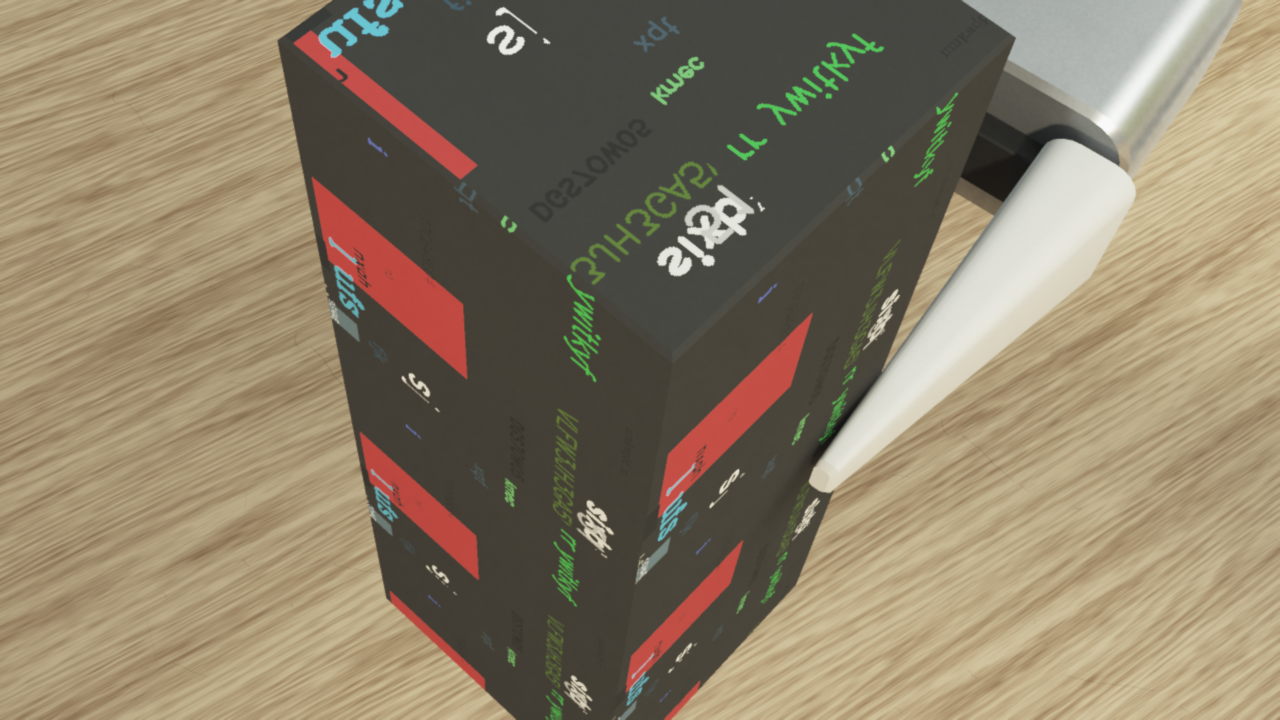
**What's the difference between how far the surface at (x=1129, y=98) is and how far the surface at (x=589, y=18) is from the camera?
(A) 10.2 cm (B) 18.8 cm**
A

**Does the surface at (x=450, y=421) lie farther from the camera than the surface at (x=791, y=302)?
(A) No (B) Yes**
B

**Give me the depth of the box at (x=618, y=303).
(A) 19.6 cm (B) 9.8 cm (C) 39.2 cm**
A

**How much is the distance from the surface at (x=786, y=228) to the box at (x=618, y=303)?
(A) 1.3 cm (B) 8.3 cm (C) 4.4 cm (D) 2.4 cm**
D

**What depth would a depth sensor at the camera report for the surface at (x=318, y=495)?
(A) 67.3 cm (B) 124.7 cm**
A

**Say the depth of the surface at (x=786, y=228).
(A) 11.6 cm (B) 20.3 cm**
B

